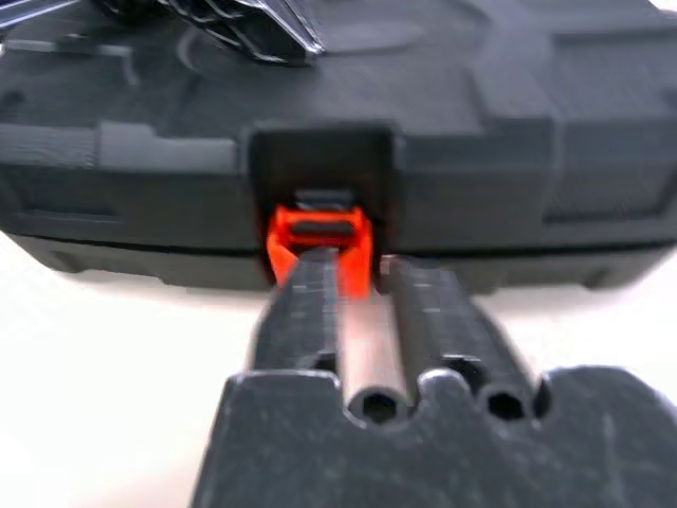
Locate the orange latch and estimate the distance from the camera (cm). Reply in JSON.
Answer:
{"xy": [316, 237], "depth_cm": 11.6}

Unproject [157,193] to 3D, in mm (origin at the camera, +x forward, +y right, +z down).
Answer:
(107, -46, -15)

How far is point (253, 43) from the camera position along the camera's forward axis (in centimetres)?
12.7

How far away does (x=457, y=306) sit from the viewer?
78 mm

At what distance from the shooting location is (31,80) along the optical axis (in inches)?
4.95

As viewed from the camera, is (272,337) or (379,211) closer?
(272,337)

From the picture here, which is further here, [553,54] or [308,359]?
[553,54]

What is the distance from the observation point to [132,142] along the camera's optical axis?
4.09 inches

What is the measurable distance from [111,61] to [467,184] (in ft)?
0.385

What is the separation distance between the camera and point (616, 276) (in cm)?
13.4

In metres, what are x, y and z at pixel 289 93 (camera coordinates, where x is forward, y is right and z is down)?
(0.115, -0.012, -0.044)

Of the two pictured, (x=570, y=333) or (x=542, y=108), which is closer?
(x=542, y=108)

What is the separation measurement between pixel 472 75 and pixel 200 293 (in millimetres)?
114

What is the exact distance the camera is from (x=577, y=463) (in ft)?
0.145

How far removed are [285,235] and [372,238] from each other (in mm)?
25

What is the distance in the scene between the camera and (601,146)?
10.2cm

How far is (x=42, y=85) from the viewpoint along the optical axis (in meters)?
0.124

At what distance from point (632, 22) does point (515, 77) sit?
0.058m
